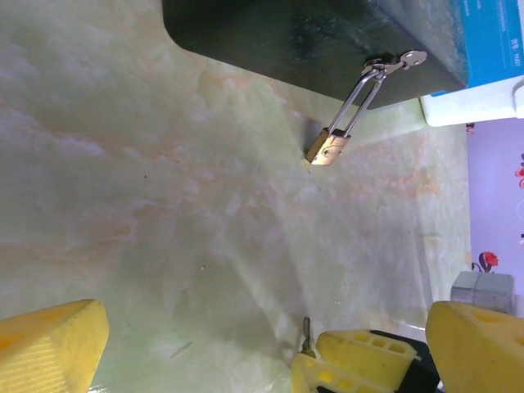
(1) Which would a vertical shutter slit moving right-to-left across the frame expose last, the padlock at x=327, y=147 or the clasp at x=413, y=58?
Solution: the padlock
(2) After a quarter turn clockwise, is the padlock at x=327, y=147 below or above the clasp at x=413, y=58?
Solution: above
